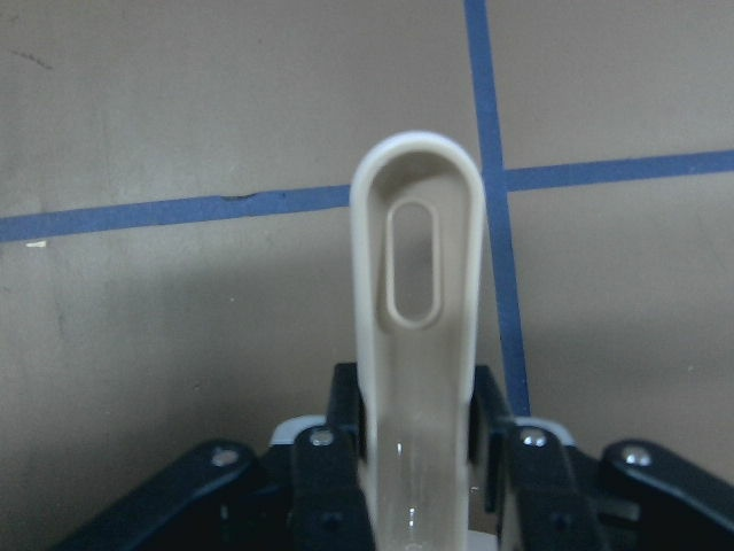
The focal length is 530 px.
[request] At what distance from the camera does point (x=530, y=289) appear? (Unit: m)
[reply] It's about 0.237 m away.
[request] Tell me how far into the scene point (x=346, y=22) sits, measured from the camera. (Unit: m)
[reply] Maybe 0.238 m.
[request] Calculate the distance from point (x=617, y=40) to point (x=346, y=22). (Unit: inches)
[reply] I'd say 5.0 in.
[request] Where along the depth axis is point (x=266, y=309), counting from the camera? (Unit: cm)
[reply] Around 22.9 cm.
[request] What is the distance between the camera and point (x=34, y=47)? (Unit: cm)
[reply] I'd estimate 22.8 cm.
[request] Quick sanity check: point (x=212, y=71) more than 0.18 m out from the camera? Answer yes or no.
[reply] Yes
